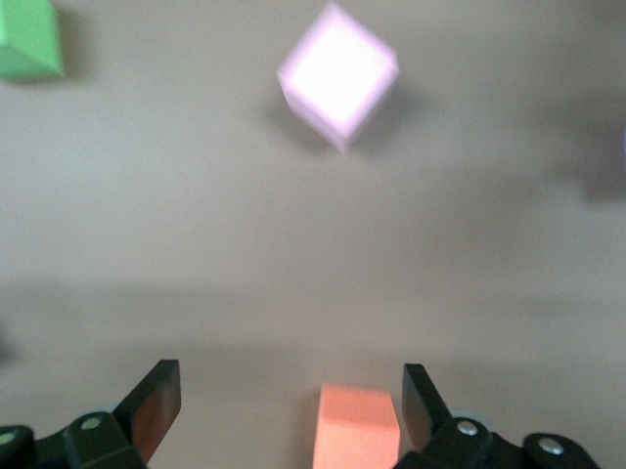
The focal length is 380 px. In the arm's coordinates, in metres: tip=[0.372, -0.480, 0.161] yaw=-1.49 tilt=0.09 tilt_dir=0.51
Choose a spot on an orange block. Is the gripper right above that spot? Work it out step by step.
Orange block: pixel (357, 424)
Where the gripper would land: (311, 309)
Gap right in the image ≈ 0.034 m
Gap up in the image ≈ -0.072 m
Image right, in the arm's axes = (cos(yaw), sin(yaw)) = (cos(-1.49), sin(-1.49)) = (0.081, -0.997)
Image up, in the arm's axes = (-sin(yaw), cos(yaw)) = (0.997, 0.081)
Move = gap right × image right + gap up × image up = 0.034 × (0.081, -0.997) + (-0.072) × (0.997, 0.081) = (-0.069, -0.040) m
New position = tip + move = (0.372, -0.480) + (-0.069, -0.040) = (0.303, -0.520) m
Distance to move = √((-0.069)² + (-0.040)²) = 0.080 m
Lined up (within 0.02 m)? 0.080 ≥ 0.02, so no
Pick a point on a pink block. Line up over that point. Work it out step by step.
Pink block: pixel (338, 72)
Where the gripper would land: (311, 309)
Gap right in the image ≈ 0.026 m
Gap up in the image ≈ 0.175 m
Image right, in the arm's axes = (cos(yaw), sin(yaw)) = (cos(-1.49), sin(-1.49)) = (0.081, -0.997)
Image up, in the arm's axes = (-sin(yaw), cos(yaw)) = (0.997, 0.081)
Move = gap right × image right + gap up × image up = 0.026 × (0.081, -0.997) + 0.175 × (0.997, 0.081) = (0.177, -0.012) m
New position = tip + move = (0.372, -0.480) + (0.177, -0.012) = (0.549, -0.492) m
Distance to move = √(0.177² + (-0.012)²) = 0.177 m
Lined up before the move (within 0.02 m)? 0.177 ≥ 0.02, so no
